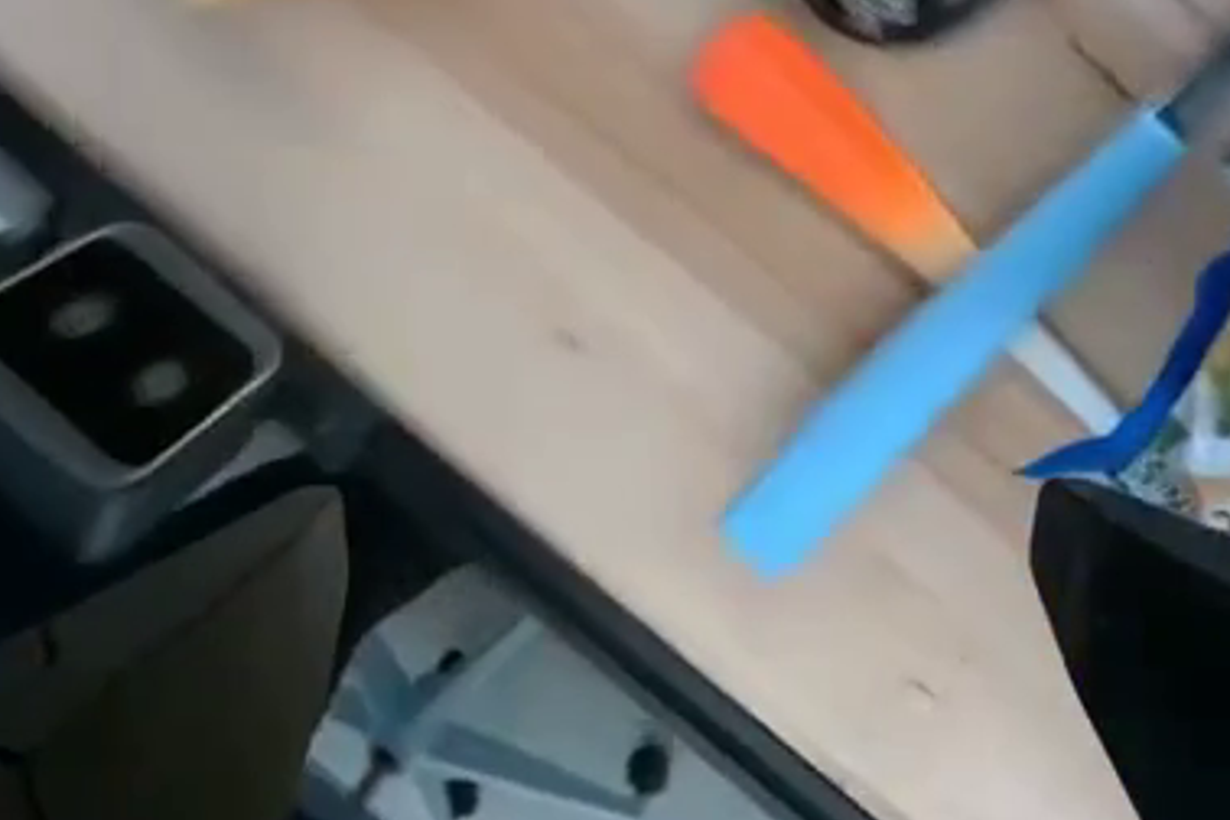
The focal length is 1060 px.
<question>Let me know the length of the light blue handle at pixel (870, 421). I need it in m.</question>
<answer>In real life, the light blue handle at pixel (870, 421) is about 0.091 meters long.</answer>
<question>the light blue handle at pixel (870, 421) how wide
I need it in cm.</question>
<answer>The width of the light blue handle at pixel (870, 421) is 1.3 centimeters.</answer>
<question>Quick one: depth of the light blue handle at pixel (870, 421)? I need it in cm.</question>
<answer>In this image, the depth of the light blue handle at pixel (870, 421) is roughly 16.2 centimeters.</answer>
